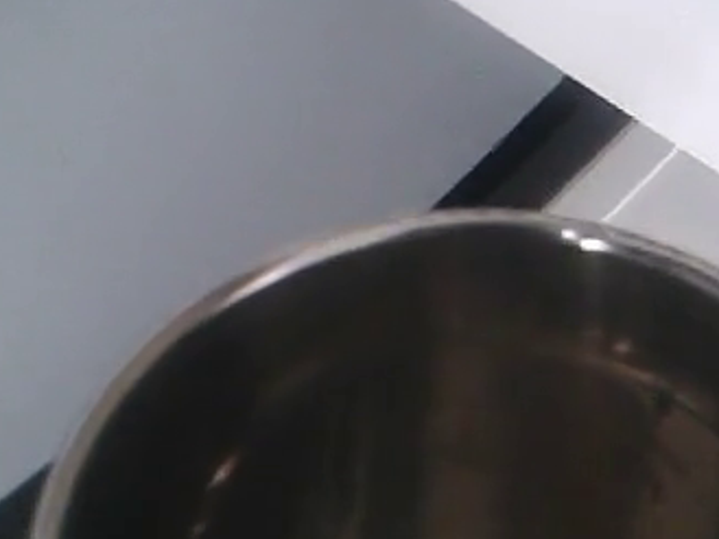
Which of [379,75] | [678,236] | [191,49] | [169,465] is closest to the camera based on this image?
[169,465]

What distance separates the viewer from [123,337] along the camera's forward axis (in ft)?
2.921

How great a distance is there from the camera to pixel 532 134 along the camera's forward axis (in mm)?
1114

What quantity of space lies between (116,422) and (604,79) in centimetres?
50.3

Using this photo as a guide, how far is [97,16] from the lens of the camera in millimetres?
727

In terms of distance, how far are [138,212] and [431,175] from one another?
0.985 feet

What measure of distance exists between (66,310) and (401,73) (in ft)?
1.069

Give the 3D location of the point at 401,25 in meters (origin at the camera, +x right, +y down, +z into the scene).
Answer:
(0.033, -0.198, 0.864)

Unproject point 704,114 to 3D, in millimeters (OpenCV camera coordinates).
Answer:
(162, -73, 492)

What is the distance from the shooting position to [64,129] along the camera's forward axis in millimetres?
758

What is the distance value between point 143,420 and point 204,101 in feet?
2.339

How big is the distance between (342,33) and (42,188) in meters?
0.250

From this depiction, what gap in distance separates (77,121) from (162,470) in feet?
2.238

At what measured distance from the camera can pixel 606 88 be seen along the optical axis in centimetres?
57.9

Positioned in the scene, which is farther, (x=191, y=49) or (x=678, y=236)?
(x=678, y=236)

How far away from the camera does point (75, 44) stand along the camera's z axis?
730mm

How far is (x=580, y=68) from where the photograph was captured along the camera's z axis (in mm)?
587

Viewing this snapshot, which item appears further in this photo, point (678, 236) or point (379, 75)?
point (678, 236)

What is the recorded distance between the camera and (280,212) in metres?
0.911

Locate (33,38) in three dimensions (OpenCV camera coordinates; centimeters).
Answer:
(-21.0, -15.1, 71.6)

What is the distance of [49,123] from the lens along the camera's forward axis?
2.464 feet

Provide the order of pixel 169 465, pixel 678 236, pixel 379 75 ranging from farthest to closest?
1. pixel 678 236
2. pixel 379 75
3. pixel 169 465
